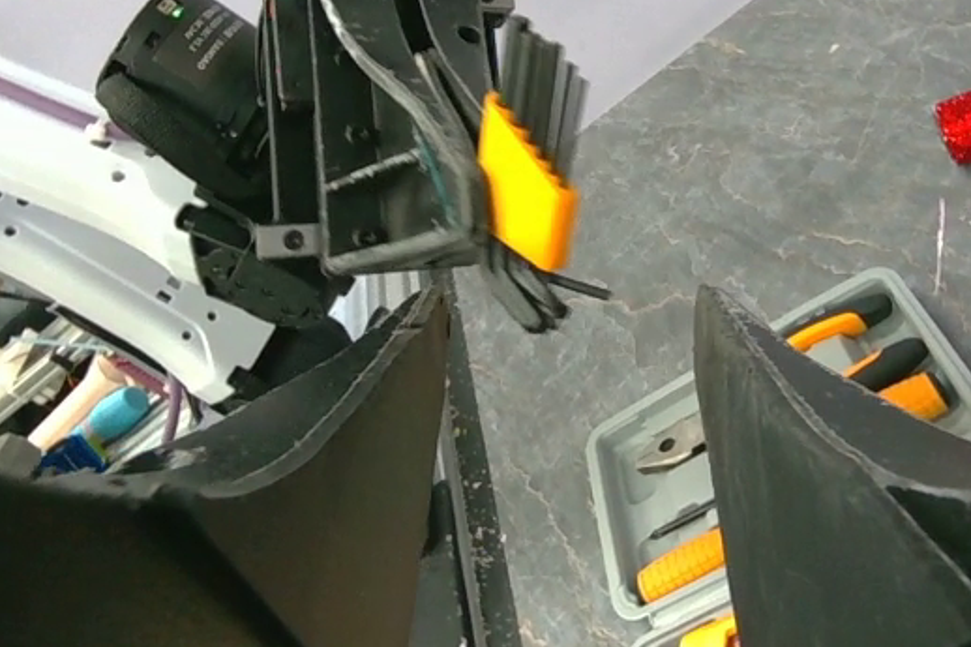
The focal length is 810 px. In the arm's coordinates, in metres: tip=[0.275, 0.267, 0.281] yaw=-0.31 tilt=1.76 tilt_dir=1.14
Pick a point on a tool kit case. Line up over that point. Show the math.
Tool kit case: at (638, 499)
Where the gripper would land: (570, 304)
Offset right in the picture ≈ -0.130 m (measured parallel to the ground, though from here the point appears right of the landing spot)
Offset up in the picture ≈ 0.145 m (measured parallel to the ground, though from here the point appears below the landing spot)
Picture right, in the arm's axes = (cos(yaw), sin(yaw)) = (cos(-0.31), sin(-0.31)) = (0.952, -0.305)
Picture up, in the arm's axes = (-sin(yaw), cos(yaw)) = (0.305, 0.952)
Move = offset right × picture right + offset up × picture up = -0.130 × (0.952, -0.305) + 0.145 × (0.305, 0.952) = (-0.080, 0.178) m
Goal = tip + move = (0.275, 0.267) + (-0.080, 0.178) = (0.195, 0.445) m
Length of the move = √((-0.080)² + 0.178²) = 0.195 m
Already lined up (within 0.02 m)? 0.195 ≥ 0.02, so no
